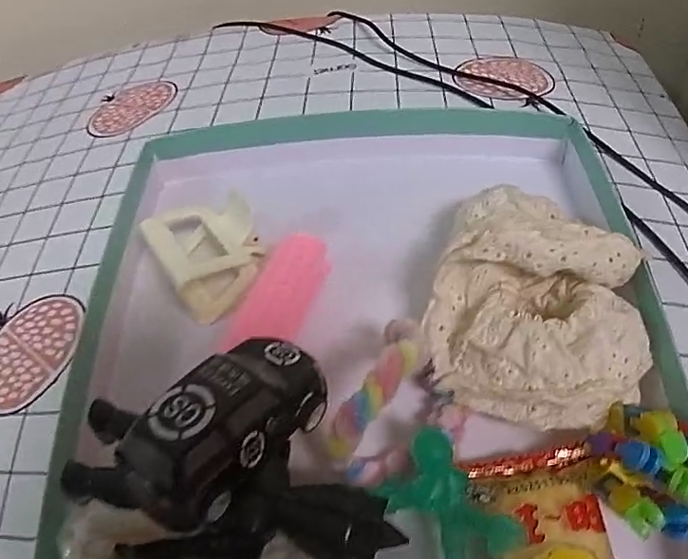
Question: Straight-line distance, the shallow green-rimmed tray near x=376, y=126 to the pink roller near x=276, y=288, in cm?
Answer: 12.5

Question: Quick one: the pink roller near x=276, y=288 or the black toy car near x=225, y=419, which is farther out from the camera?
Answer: pink roller

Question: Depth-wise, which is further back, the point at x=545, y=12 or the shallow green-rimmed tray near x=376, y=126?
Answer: point at x=545, y=12

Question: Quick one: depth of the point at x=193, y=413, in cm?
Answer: 15.2

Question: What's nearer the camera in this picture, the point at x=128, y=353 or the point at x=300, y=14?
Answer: point at x=128, y=353

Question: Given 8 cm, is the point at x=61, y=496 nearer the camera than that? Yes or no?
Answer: No.

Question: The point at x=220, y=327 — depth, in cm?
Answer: 25.3

